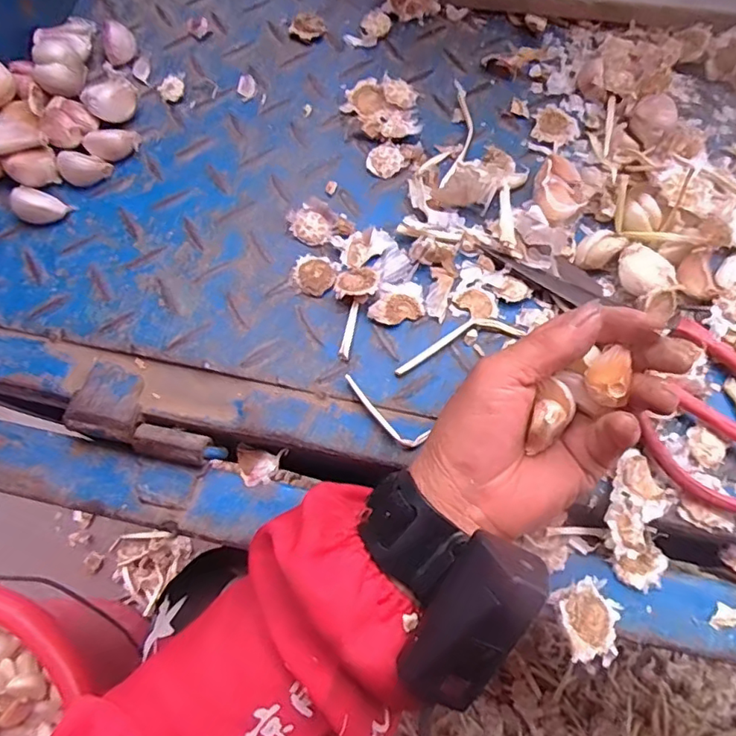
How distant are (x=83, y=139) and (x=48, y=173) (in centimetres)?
3.2

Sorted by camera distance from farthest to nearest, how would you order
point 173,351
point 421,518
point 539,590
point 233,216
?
point 233,216, point 173,351, point 421,518, point 539,590

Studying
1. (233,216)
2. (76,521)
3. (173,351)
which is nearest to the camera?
(173,351)

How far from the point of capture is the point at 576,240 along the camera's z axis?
1.092ft

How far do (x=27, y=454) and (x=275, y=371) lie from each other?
0.157m

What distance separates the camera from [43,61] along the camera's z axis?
0.370m

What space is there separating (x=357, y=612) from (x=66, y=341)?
0.228 meters

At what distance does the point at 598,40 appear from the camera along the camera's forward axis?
0.385m

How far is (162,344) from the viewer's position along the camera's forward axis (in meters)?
0.324

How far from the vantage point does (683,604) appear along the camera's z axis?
11.35 inches

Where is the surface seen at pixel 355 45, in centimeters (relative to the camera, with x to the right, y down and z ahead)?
(-0.9, -23.3, 39.3)

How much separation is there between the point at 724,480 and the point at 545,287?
0.138 m

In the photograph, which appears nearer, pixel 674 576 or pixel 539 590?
pixel 539 590

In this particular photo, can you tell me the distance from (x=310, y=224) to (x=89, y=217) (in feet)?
0.478

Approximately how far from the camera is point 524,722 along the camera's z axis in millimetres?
621

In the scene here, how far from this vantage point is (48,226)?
0.353 m

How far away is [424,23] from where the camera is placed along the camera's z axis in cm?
39.9

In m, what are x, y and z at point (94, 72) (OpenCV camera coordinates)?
(-0.198, -0.215, 0.399)

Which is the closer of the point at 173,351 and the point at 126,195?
the point at 173,351

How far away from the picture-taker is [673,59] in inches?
14.46

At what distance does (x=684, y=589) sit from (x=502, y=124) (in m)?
0.299

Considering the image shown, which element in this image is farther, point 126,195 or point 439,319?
point 126,195

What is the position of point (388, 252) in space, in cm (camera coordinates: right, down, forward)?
(1.3, -7.0, 33.3)
